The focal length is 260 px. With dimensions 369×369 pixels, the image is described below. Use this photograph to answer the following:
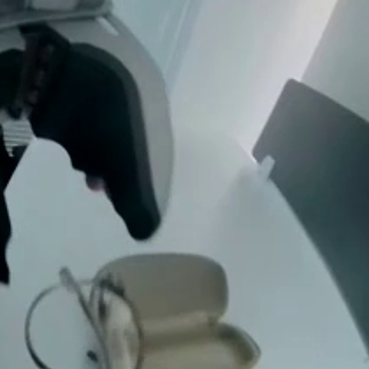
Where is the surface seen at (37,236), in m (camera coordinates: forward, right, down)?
(0.306, -0.188, 0.060)

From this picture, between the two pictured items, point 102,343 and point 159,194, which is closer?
point 159,194

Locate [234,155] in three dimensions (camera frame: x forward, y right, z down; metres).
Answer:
(0.833, 0.146, -0.085)

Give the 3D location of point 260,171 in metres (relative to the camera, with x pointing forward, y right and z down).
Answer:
(0.764, 0.205, -0.039)

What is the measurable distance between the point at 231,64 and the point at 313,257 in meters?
0.689

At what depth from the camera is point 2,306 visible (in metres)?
0.207

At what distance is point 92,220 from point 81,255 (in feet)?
0.242

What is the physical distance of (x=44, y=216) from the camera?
339 millimetres

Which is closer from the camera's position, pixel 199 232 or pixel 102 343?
pixel 102 343

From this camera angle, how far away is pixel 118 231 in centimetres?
37.3

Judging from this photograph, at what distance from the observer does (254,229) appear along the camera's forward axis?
0.520m

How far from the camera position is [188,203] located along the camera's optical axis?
1.678 feet

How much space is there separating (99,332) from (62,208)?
210 mm

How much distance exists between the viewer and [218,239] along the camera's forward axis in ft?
1.471

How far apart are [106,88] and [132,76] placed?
15 millimetres

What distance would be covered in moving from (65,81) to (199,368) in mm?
257

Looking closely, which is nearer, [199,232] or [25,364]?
[25,364]

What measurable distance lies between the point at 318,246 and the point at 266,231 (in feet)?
0.389

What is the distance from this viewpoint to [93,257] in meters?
0.314

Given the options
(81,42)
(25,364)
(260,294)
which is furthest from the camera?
(260,294)

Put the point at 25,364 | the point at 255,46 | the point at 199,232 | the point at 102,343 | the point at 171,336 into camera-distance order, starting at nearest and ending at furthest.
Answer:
the point at 25,364 < the point at 102,343 < the point at 171,336 < the point at 199,232 < the point at 255,46

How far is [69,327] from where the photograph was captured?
221mm

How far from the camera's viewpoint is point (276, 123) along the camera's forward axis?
0.764m
